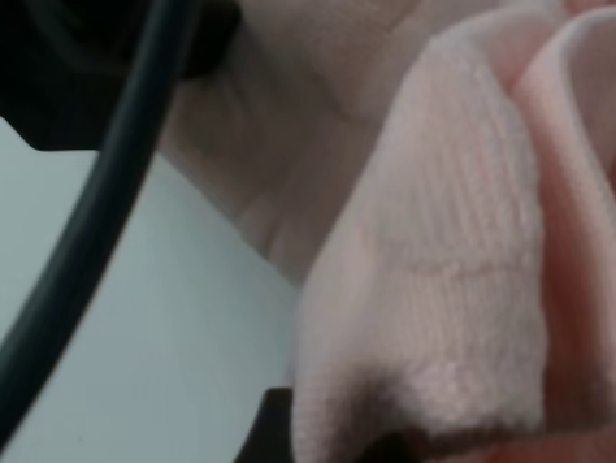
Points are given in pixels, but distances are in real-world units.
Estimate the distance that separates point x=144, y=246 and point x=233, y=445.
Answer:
That's roughly 2.6 in.
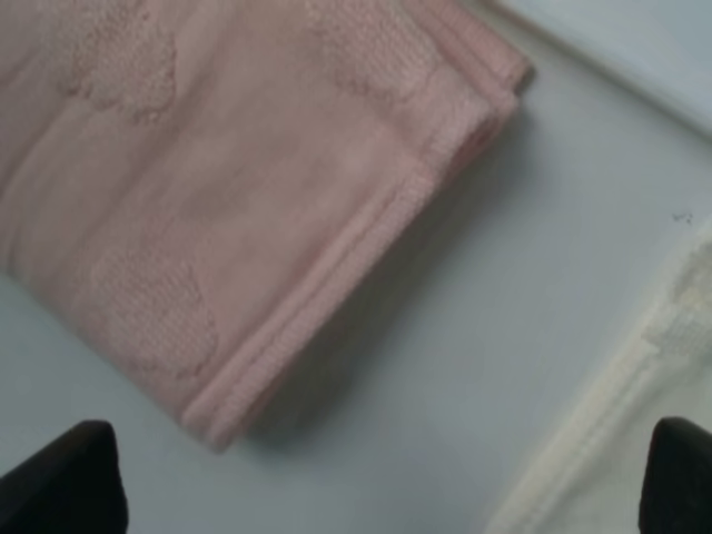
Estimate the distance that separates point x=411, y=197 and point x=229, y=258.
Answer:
That's roughly 1.9 in.
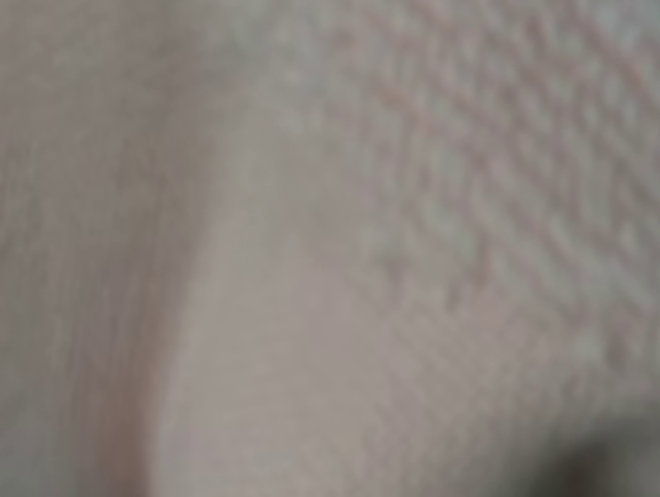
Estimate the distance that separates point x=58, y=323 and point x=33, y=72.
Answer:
That's roughly 0.7 in.
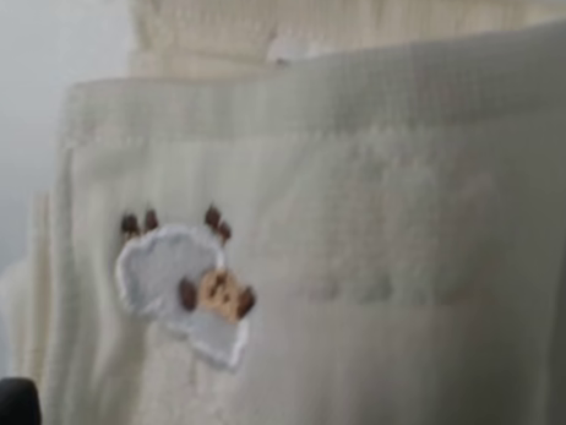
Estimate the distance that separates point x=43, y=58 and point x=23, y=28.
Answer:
That's roughly 0.4 in.
